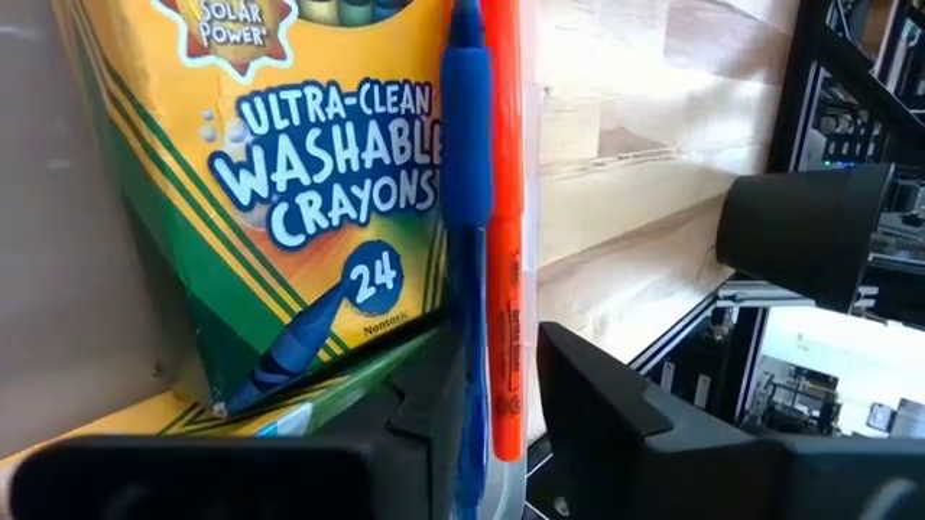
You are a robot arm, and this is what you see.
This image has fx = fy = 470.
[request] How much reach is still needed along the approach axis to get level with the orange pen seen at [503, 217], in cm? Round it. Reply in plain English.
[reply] That'd be 1 centimetre.
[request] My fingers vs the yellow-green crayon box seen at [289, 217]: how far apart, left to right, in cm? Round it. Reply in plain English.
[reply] From here, 4 centimetres left.
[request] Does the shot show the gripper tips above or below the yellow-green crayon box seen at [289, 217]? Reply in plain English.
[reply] In the shot, the gripper tips are below the yellow-green crayon box seen at [289, 217].
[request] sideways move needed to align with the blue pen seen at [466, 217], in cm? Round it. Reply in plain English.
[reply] I'd say 1 centimetre left.
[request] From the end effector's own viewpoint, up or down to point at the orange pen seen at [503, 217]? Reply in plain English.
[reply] Up from the camera's view.
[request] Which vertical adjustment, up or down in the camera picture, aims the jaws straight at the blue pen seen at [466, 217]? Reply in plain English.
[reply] Direction: up.
